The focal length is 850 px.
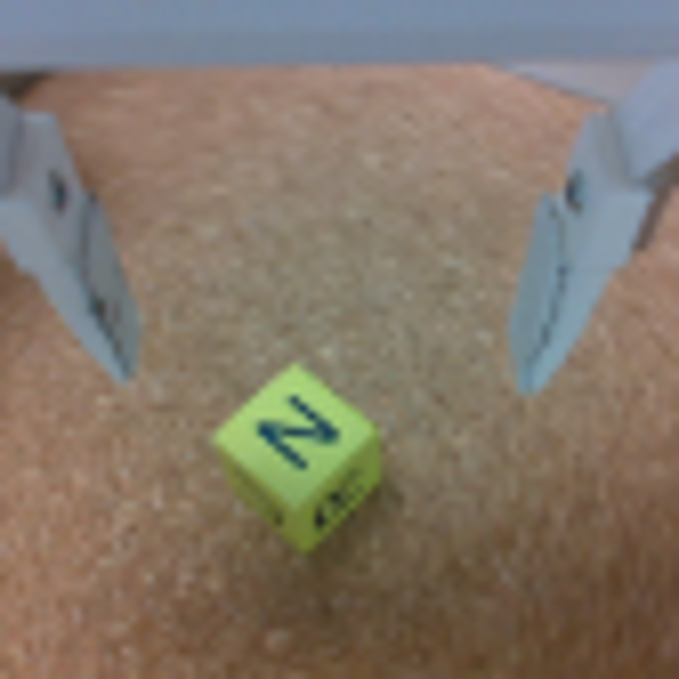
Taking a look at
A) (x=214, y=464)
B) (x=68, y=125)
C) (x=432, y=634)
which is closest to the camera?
(x=432, y=634)

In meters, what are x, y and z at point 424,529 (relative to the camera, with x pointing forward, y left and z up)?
(0.257, -0.023, -0.057)

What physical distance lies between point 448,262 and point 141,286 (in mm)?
114

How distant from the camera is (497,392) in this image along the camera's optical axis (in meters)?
0.28

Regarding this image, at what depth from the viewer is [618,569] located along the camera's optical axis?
0.25 m

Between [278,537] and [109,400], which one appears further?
[109,400]

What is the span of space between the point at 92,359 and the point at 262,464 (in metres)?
0.10

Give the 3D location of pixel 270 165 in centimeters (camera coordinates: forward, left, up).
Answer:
(35.0, 3.2, 7.2)

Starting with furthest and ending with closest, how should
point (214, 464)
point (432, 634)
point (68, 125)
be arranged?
1. point (68, 125)
2. point (214, 464)
3. point (432, 634)

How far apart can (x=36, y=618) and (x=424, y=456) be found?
124 millimetres

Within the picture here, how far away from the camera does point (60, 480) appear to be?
0.897 feet

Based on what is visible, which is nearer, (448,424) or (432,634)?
(432,634)

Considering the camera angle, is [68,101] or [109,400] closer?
[109,400]

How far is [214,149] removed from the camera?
1.174 ft

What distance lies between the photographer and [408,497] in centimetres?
26.3

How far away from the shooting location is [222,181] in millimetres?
346

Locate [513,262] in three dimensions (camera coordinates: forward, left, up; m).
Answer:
(0.313, -0.061, 0.029)

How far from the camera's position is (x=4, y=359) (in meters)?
0.30

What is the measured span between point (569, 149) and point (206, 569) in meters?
0.22

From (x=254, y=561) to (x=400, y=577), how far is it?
4.3 centimetres

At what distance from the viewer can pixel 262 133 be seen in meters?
0.36

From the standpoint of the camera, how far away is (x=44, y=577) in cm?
25.5

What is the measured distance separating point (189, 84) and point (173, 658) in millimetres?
250
